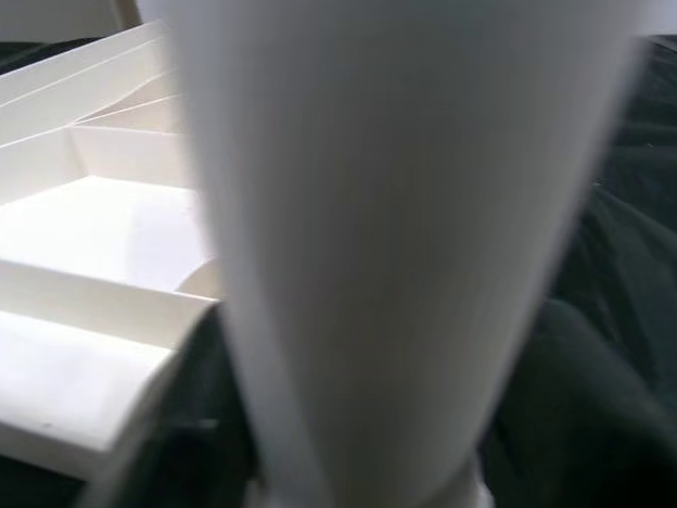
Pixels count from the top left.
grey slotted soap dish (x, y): No grey slotted soap dish in this image.
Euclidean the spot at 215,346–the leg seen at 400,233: 0.03 m.
